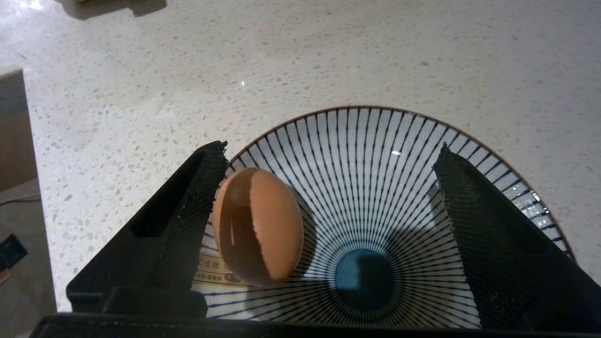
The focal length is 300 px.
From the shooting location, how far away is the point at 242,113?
198 millimetres

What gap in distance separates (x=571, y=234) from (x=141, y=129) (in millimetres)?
256

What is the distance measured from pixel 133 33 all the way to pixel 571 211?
31.3 cm

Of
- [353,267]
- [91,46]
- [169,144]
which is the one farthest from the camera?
[91,46]

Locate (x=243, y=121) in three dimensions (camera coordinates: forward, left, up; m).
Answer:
(0.195, 0.038, 0.032)

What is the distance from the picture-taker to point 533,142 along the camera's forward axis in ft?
0.589

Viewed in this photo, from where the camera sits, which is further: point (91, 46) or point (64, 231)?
point (91, 46)

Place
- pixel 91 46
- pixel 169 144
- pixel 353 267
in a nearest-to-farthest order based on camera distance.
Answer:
pixel 353 267, pixel 169 144, pixel 91 46

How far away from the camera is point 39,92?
0.692ft

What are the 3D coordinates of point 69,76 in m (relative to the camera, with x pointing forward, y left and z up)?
(0.216, 0.169, 0.069)

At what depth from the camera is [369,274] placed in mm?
152

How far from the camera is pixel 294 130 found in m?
0.167

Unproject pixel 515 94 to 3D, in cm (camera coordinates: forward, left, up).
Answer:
(19.4, -13.8, 5.0)

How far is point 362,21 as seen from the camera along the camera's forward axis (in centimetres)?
22.8

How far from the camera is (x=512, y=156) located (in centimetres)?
17.7

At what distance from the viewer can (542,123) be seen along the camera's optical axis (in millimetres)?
184

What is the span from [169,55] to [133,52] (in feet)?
0.095

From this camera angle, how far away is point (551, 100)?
0.191 meters

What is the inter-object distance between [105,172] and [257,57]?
125mm

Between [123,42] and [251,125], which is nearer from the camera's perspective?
[251,125]

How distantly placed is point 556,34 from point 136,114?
0.297 m

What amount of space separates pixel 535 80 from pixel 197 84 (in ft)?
0.742

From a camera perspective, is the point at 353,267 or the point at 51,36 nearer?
the point at 353,267
